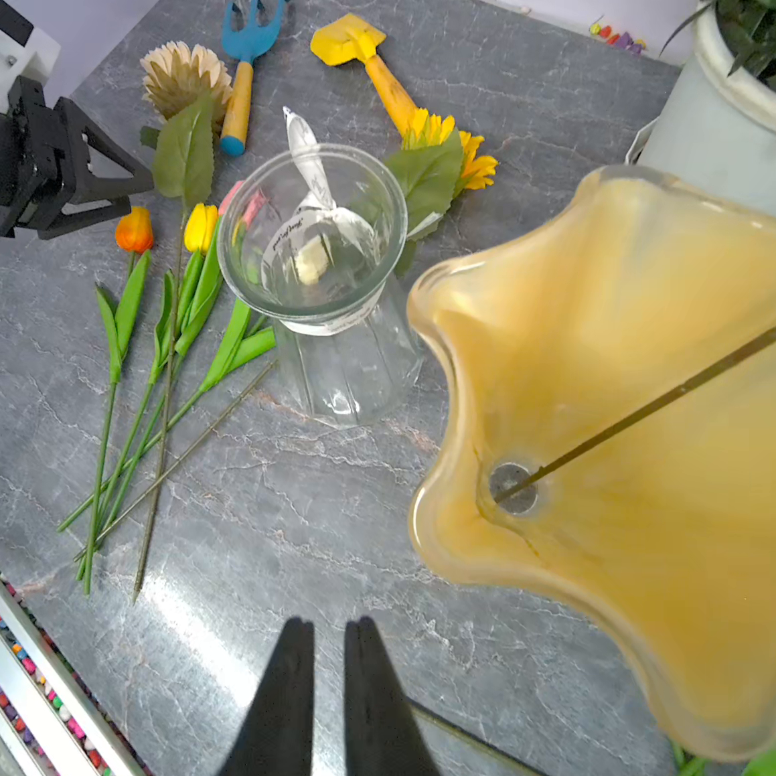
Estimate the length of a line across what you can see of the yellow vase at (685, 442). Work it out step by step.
Real size ≈ 14.4 cm
Edge pixels: (683, 183), (688, 750)
Size in the image = √((688 − 683)² + (750 − 183)²) = 567 px
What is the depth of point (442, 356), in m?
0.137
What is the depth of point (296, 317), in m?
0.216
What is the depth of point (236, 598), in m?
0.347
